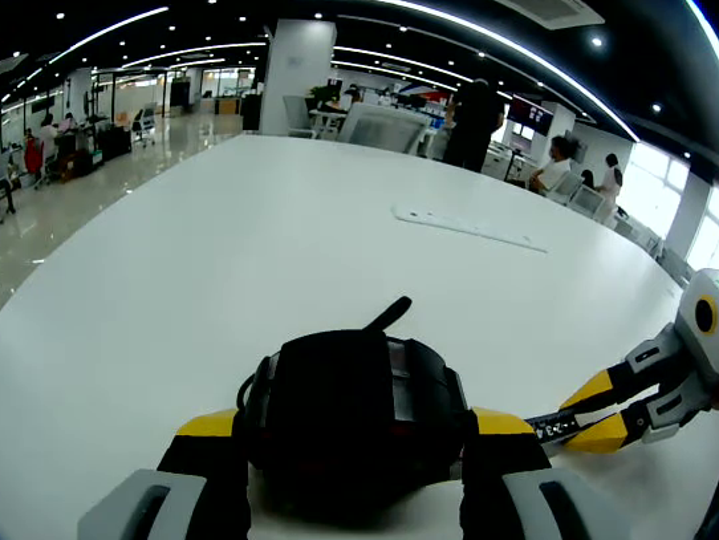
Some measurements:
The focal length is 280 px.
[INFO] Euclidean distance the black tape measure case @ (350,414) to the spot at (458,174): 84 centimetres.
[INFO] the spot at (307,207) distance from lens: 36 centimetres.
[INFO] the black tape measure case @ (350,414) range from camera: 7 centimetres.
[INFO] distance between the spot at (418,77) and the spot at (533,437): 664 centimetres.
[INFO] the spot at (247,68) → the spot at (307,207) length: 635 centimetres.
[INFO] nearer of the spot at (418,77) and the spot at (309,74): The spot at (309,74).
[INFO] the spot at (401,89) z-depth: 519 centimetres.
